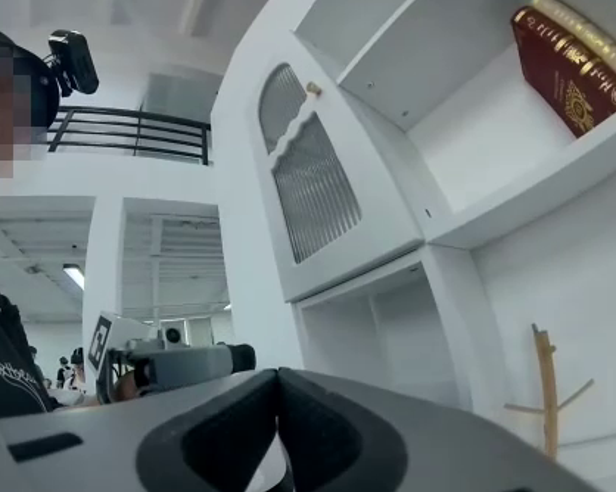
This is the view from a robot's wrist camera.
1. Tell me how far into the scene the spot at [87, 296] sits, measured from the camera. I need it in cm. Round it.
92cm
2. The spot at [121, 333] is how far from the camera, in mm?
154mm
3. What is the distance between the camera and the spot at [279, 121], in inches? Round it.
21in
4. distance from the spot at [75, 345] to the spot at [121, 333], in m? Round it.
5.14m
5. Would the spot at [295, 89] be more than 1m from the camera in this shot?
no
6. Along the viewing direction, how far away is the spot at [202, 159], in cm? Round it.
209cm
